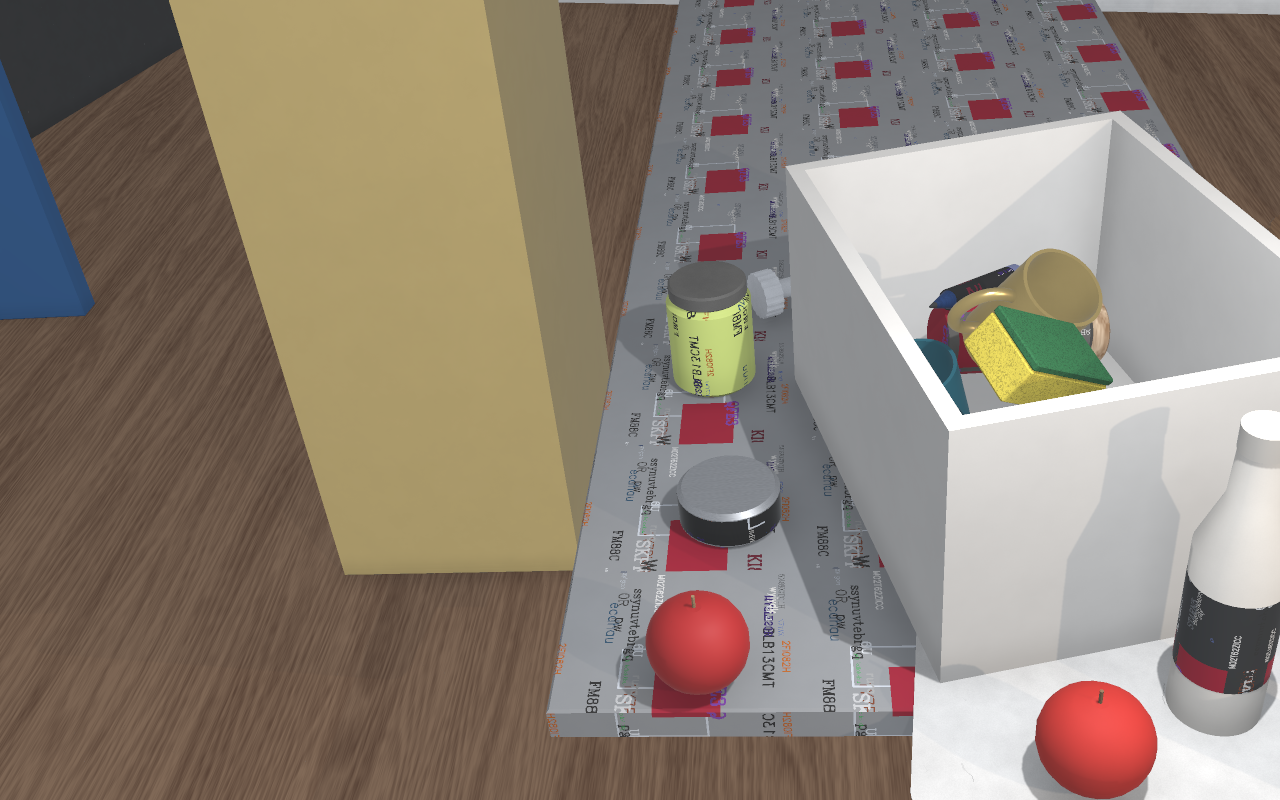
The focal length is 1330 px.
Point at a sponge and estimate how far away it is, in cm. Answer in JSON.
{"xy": [1034, 357], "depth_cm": 87.8}
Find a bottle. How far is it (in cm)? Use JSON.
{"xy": [1232, 593], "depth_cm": 80.7}
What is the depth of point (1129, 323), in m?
1.19
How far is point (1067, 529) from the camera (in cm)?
87.4
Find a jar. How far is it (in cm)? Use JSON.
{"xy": [710, 328], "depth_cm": 120.5}
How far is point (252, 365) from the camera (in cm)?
298.0
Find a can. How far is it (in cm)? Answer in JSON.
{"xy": [729, 501], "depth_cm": 107.1}
